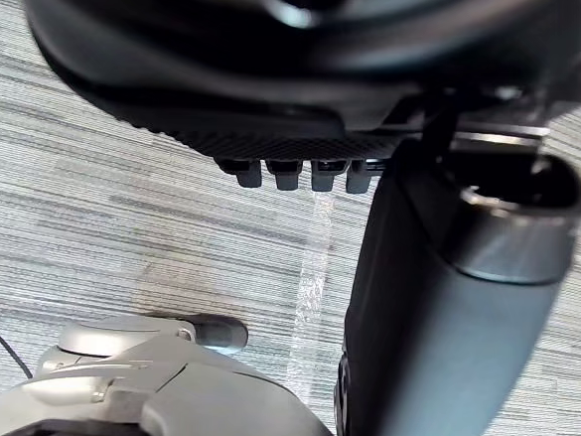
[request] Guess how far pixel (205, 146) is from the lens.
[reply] 76mm
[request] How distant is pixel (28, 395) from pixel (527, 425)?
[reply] 910mm
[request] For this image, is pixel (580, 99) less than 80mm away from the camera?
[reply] Yes
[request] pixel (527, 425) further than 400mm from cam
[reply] Yes
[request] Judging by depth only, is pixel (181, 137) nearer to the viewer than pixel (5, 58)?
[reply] Yes
